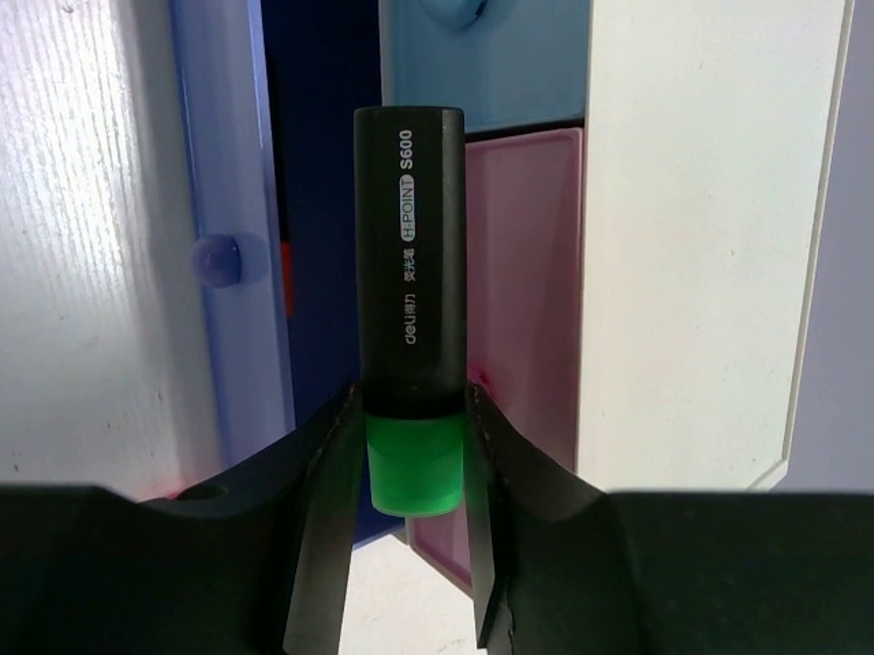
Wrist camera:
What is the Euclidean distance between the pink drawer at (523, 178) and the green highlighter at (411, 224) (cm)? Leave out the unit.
3

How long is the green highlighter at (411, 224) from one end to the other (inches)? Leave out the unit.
4

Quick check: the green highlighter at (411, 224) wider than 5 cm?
nope

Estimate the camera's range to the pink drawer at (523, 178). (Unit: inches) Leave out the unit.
5

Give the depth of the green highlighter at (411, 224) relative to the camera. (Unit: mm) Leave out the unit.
124

